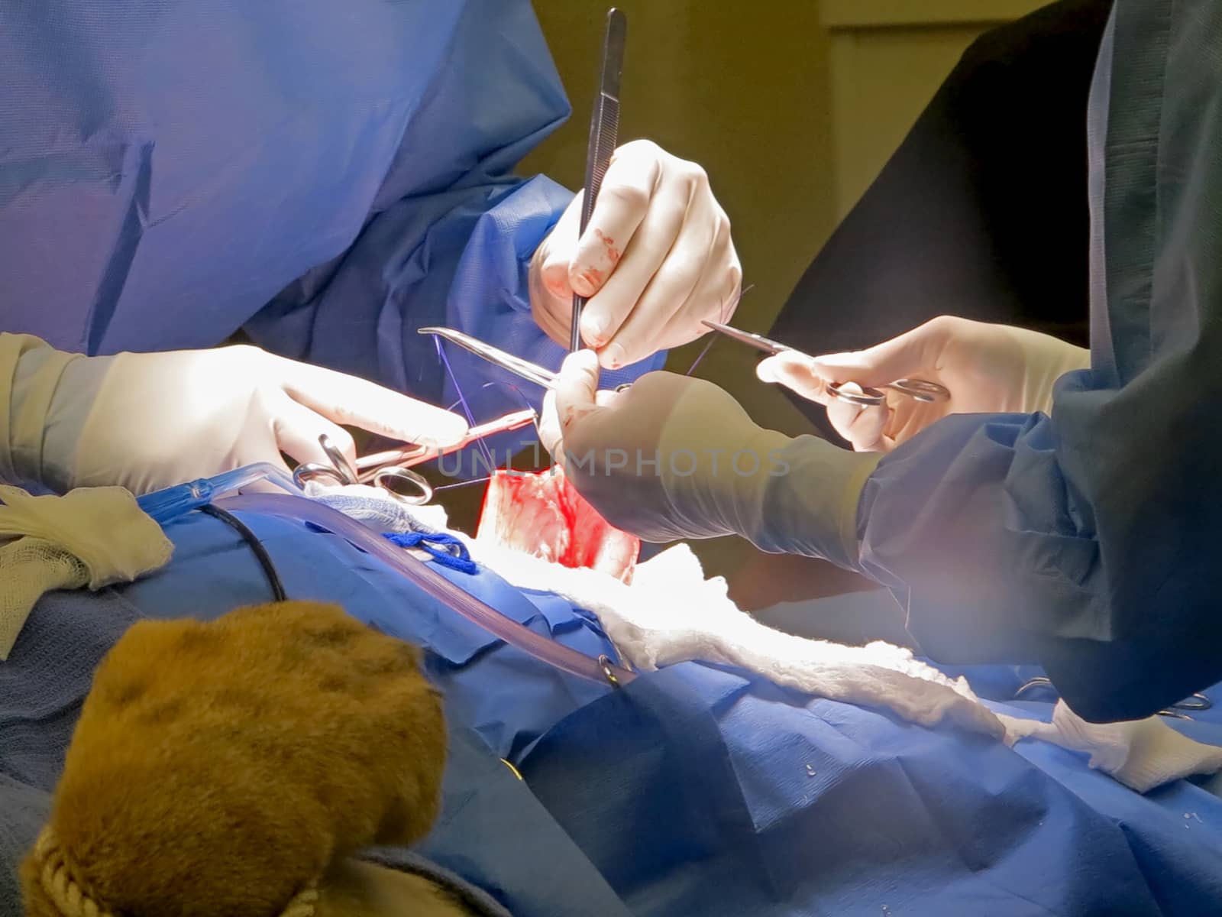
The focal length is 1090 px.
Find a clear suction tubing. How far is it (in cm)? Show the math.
Location: (376, 549)
Endpoints: (150, 494), (633, 678)
Size in pixels = √((633 - 150)² + (678 - 494)²) = 517 px
Physical size ≈ 27.3 cm
Distance = focal length × physical size / size in pixels = 1090 × 27.3 / 517 = 57.6 cm
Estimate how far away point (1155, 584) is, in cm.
38.0
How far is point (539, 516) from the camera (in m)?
0.767
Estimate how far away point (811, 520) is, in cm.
49.7
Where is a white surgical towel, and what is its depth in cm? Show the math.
Location: (738, 639)
Endpoints: (470, 550), (999, 723)
Size in pixels = √((999 - 470)² + (723 - 550)²) = 557 px
Physical size ≈ 30.6 cm
Distance = focal length × physical size / size in pixels = 1090 × 30.6 / 557 = 59.9 cm
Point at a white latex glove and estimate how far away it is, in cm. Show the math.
Location: (700, 466)
Endpoints: (544, 413), (855, 517)
Size in pixels = √((855 - 544)² + (517 - 413)²) = 328 px
Physical size ≈ 17.1 cm
Distance = focal length × physical size / size in pixels = 1090 × 17.1 / 328 = 56.8 cm
